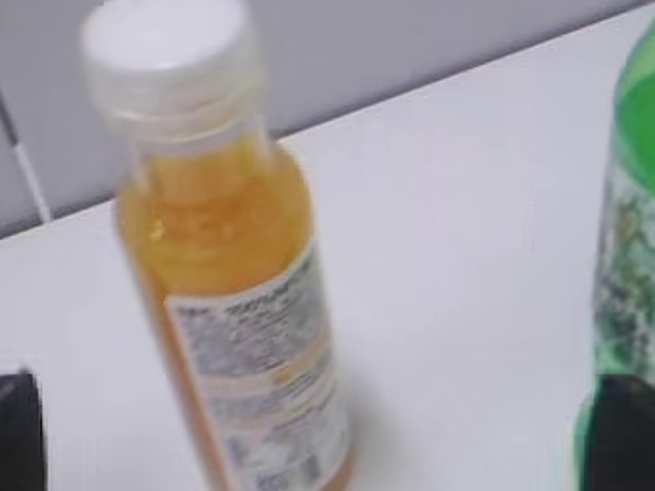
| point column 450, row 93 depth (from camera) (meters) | 0.430 |
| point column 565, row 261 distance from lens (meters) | 0.360 |
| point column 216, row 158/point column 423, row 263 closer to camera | point column 216, row 158 |
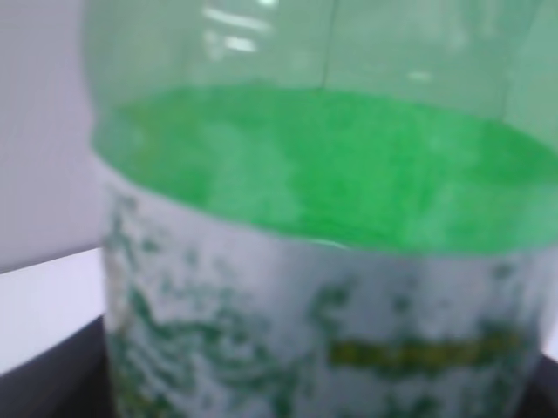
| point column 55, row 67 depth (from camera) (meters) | 0.258 |
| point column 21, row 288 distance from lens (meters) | 0.253 |
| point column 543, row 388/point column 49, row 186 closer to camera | point column 543, row 388 |
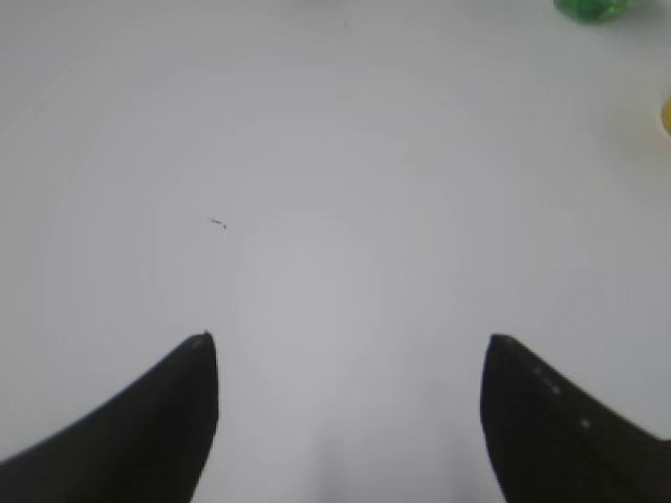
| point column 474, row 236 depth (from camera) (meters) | 0.338 |
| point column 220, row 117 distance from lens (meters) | 0.400 |
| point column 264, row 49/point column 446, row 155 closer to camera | point column 446, row 155 |
